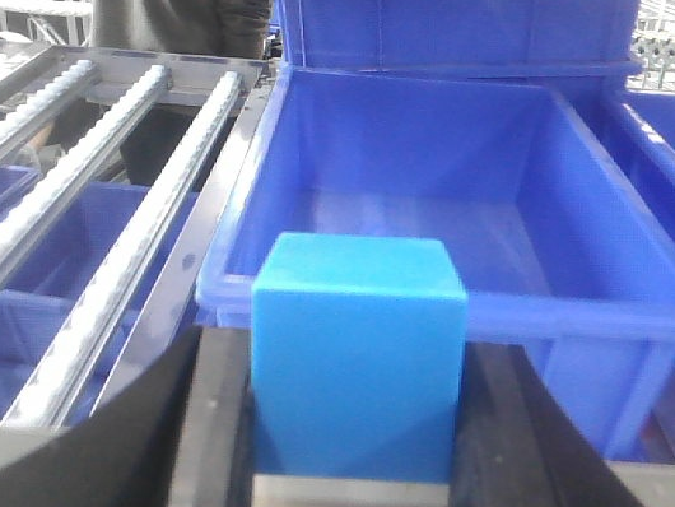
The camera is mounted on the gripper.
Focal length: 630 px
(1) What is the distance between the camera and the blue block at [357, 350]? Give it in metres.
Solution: Approx. 0.099 m
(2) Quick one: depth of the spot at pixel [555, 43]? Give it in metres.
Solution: Approx. 0.791 m
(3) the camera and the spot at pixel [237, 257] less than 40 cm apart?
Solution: No
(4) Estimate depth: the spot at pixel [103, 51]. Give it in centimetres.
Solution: Approx. 129.8 cm
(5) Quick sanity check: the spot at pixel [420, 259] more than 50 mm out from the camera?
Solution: Yes
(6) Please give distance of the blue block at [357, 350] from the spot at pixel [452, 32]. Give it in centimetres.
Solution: Approx. 76.3 cm
